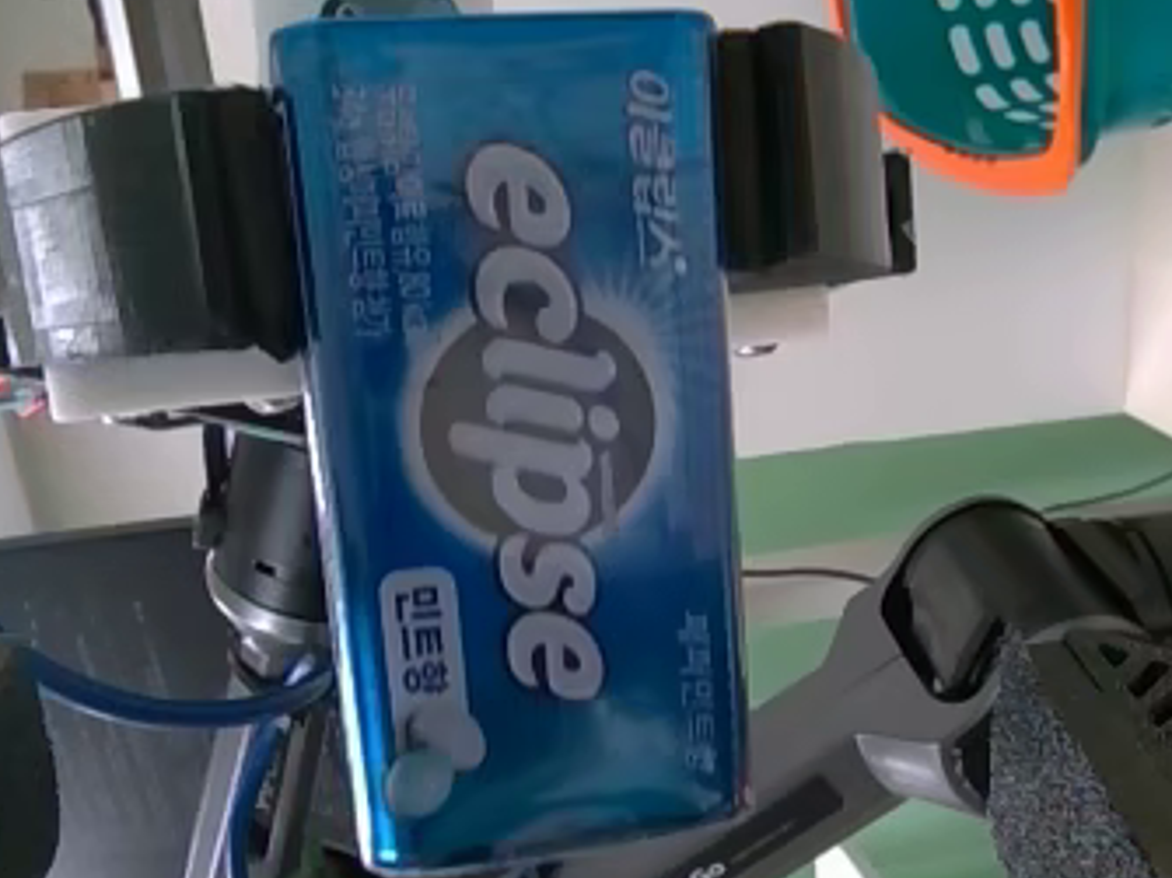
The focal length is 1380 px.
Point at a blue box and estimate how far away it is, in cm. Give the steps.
Pixel: (523, 432)
Edge pixels: (491, 17), (533, 859)
Size in pixels = √((533 - 491)² + (859 - 17)²) = 843 px
True size ≈ 7.7 cm
Depth = focal length × true size / size in pixels = 1380 × 7.7 / 843 = 12.6 cm
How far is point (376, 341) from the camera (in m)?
0.120
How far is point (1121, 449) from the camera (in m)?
1.043
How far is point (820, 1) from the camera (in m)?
0.761
